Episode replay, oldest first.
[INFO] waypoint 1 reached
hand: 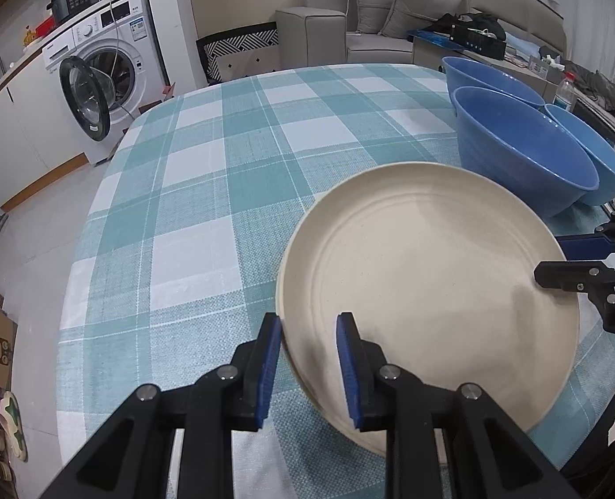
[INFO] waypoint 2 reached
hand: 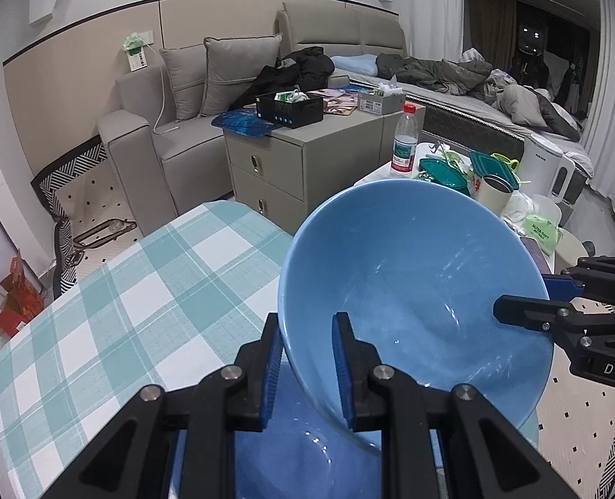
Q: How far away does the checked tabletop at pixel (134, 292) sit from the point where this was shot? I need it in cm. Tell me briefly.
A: Around 35.3 centimeters.
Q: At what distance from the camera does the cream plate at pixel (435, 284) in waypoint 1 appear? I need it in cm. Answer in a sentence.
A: The camera is 15.7 centimeters from the cream plate at pixel (435, 284) in waypoint 1.
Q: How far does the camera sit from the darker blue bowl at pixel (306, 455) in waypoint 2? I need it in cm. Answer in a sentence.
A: It's 20.1 centimeters away.
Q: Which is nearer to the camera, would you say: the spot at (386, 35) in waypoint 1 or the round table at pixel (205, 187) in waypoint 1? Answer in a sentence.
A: The round table at pixel (205, 187) in waypoint 1 sits closer.
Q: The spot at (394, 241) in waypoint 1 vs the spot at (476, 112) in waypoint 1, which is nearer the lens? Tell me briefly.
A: Going with the spot at (394, 241) in waypoint 1.
